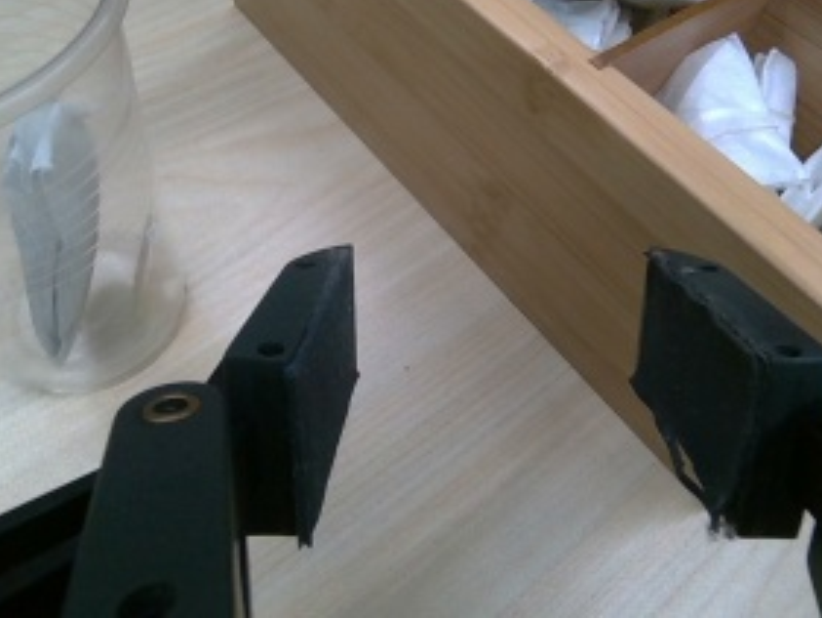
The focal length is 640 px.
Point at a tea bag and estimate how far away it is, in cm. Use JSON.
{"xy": [48, 171], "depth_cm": 9.3}
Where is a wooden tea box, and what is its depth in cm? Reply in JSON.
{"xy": [513, 124], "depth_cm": 14.1}
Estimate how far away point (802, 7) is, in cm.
15.6
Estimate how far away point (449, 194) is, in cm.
18.0
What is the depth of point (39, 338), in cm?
12.6
